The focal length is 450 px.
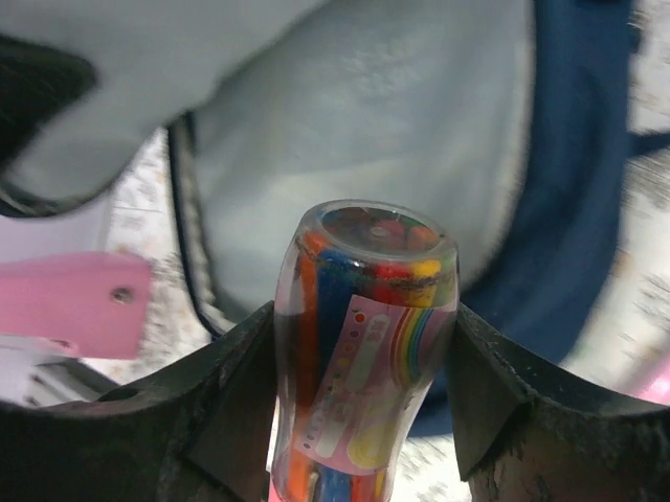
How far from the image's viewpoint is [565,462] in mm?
54

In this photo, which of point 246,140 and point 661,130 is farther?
point 246,140

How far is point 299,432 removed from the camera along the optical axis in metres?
0.128

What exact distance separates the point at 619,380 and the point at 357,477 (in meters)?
0.204

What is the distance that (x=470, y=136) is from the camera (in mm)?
222

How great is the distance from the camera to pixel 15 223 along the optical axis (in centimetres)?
56.9

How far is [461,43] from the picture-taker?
23.6 cm

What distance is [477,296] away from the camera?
213mm

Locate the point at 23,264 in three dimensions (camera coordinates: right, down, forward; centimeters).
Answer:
(-29.4, 1.3, 44.4)

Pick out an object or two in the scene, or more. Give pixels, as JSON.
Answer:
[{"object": "clear tube", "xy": [369, 261]}]

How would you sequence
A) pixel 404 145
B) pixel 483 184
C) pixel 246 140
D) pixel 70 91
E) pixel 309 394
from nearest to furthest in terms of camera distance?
pixel 309 394
pixel 70 91
pixel 483 184
pixel 404 145
pixel 246 140

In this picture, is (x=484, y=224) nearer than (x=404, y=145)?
Yes

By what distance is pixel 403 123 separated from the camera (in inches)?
9.81

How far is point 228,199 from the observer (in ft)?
1.085

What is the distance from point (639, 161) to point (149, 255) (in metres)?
0.467

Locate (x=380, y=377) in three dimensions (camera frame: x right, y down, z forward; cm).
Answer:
(1.2, 3.3, 11.6)

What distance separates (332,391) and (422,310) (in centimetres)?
3.3

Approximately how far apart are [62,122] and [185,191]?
5.64 inches
